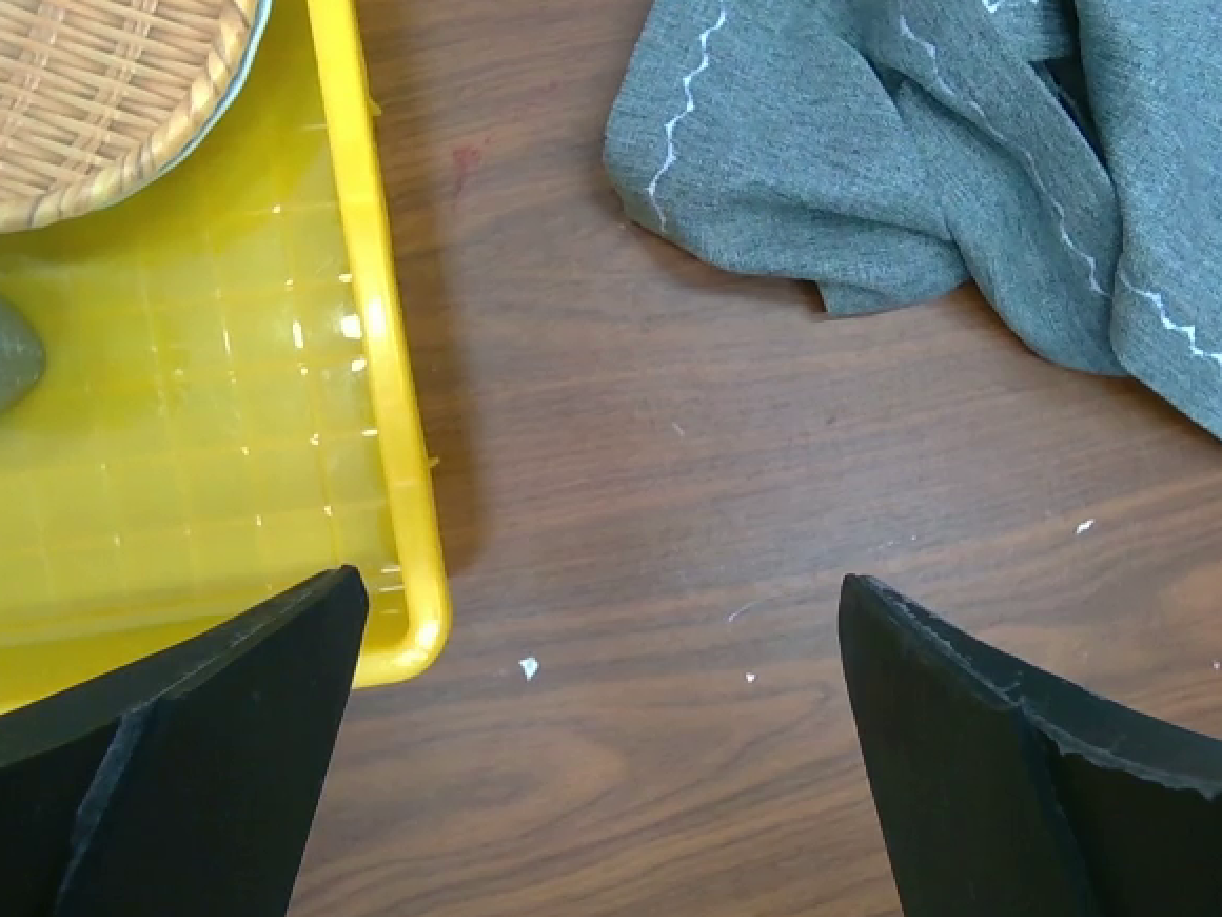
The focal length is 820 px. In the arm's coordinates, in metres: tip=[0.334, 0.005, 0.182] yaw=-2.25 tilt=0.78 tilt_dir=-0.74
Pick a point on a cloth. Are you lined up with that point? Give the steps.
Cloth: at (1058, 125)
Where the gripper would land if it went straight down: (587, 490)
Gap right in the picture ≈ 0.147 m
Gap up in the picture ≈ 0.121 m
Picture right, in the arm's axes = (cos(yaw), sin(yaw)) = (cos(-2.25), sin(-2.25)) = (-0.628, -0.778)
Picture up, in the arm's axes = (-sin(yaw), cos(yaw)) = (0.778, -0.628)
Move = gap right * picture right + gap up * picture up = 0.147 * (-0.628, -0.778) + 0.121 * (0.778, -0.628) = (0.002, -0.190) m
New position = tip + move = (0.334, 0.005) + (0.002, -0.190) = (0.336, -0.185) m
Distance to move = sqrt(0.002^2 + (-0.190)^2) = 0.190 m
Lined up (within 0.02 m)? 0.190 >= 0.02, so no
